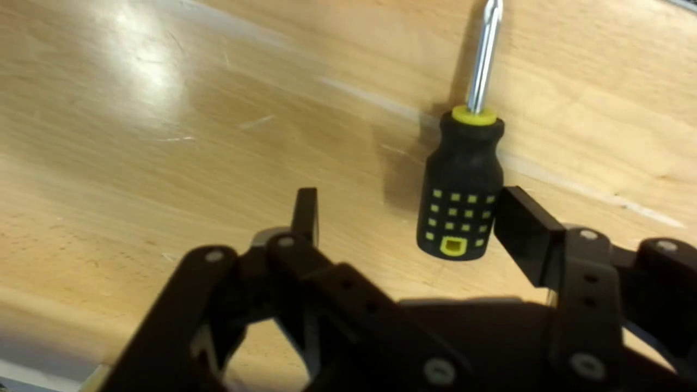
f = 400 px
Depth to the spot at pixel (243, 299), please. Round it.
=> approximately 11cm
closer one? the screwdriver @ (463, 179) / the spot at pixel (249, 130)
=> the screwdriver @ (463, 179)
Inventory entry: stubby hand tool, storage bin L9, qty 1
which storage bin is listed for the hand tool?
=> L9
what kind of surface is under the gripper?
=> It's a light, glossy wooden surface with some scuffs and scratches.
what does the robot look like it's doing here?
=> Likely picking up a screwdriver.
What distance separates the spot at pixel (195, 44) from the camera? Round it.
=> approximately 15cm
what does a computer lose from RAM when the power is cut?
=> Everything stored in it, since RAM is volatile.
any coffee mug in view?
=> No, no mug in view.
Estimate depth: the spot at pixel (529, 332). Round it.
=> approximately 8cm
